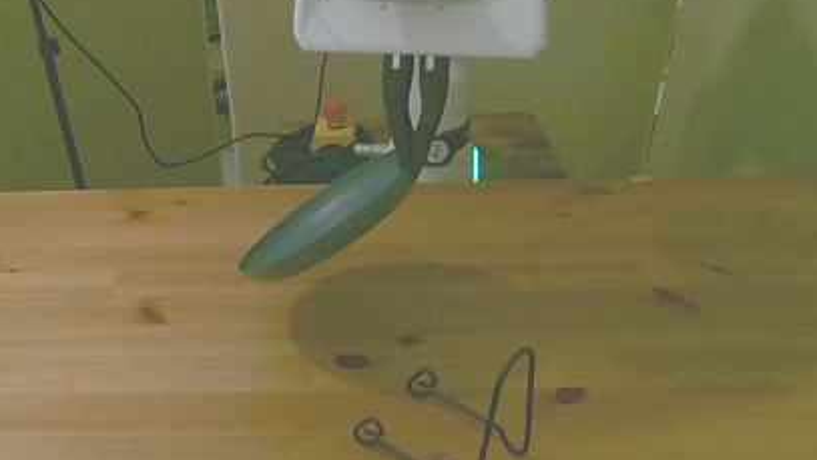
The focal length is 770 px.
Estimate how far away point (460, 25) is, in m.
0.578
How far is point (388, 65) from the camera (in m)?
0.615
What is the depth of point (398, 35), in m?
0.598
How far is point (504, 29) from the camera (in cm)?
56.7
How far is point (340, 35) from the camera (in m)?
0.617
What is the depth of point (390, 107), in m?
0.624
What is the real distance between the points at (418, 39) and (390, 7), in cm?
3.3
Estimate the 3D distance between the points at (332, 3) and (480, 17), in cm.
11.9
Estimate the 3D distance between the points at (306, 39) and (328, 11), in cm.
2.9
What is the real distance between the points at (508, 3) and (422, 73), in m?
0.083
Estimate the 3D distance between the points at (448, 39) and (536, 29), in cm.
6.5
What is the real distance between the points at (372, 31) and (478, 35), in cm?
8.4
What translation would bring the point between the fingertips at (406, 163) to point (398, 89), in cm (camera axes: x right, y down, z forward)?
-1.0, -5.7, -2.6
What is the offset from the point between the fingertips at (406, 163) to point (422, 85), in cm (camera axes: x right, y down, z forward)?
0.9, -5.8, -3.5
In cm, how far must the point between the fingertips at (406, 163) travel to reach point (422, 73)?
7.7
